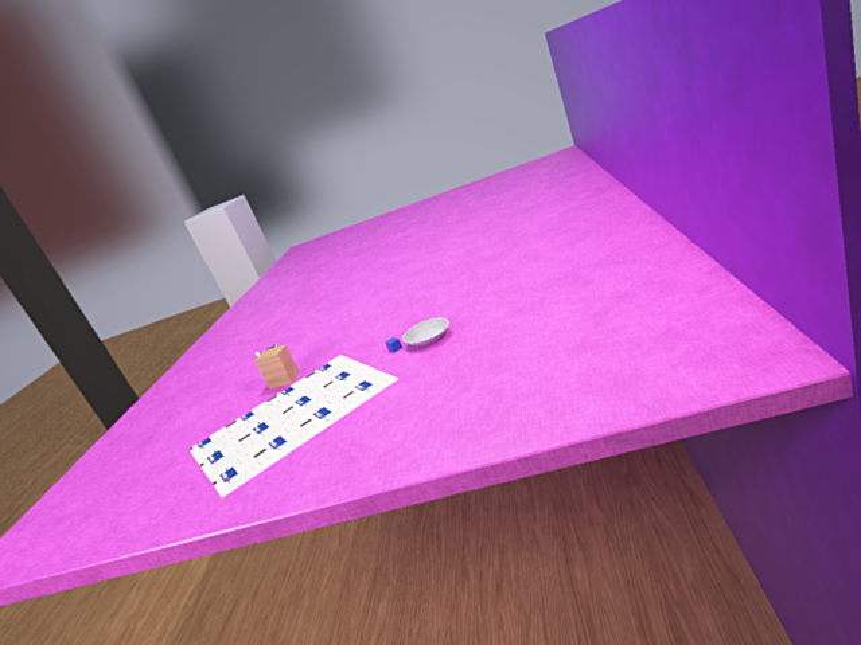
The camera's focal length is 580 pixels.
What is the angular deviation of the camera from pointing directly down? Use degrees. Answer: 69
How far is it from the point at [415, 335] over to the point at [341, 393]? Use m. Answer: 0.169
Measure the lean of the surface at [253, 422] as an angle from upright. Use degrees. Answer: 90
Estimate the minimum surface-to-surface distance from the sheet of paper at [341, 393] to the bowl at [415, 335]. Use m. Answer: 0.066
